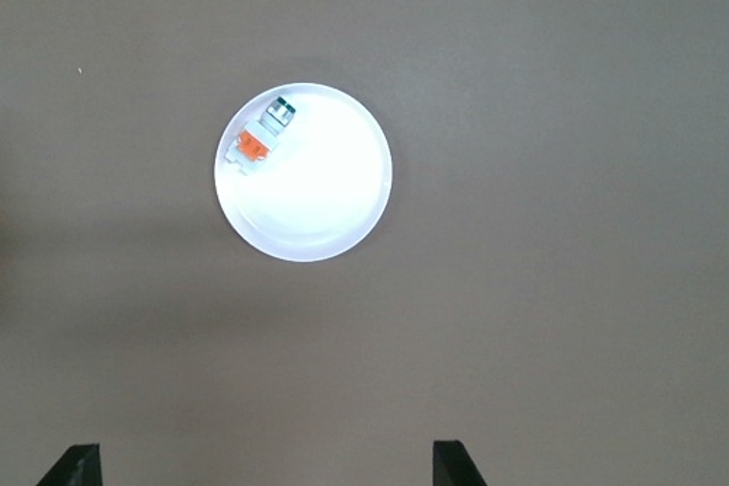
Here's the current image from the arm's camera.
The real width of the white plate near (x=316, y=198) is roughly 0.183 meters.
